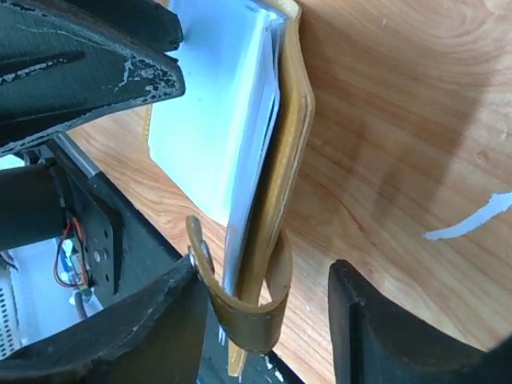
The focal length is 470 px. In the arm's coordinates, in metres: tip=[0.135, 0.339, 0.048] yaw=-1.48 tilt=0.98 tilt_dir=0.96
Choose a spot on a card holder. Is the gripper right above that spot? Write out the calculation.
Card holder: pixel (250, 318)
Going straight down, the gripper lands at: (267, 263)
Gap right in the image ~ 0.012 m, ignoring height (the point only appears left of the landing spot because of the viewpoint)
Gap up in the image ~ -0.007 m
Image right, in the arm's axes = (cos(yaw), sin(yaw)) = (cos(-1.48), sin(-1.48)) = (0.091, -0.996)
Image up, in the arm's axes = (-sin(yaw), cos(yaw)) = (0.996, 0.091)
Move = gap right * image right + gap up * image up = 0.012 * (0.091, -0.996) + (-0.007) * (0.996, 0.091) = (-0.006, -0.013) m
New position = tip + move = (0.135, 0.339) + (-0.006, -0.013) = (0.129, 0.326) m
Distance to move = sqrt((-0.006)**2 + (-0.013)**2) = 0.014 m
Lined up (within 0.02 m)? 0.014 < 0.02, so yes
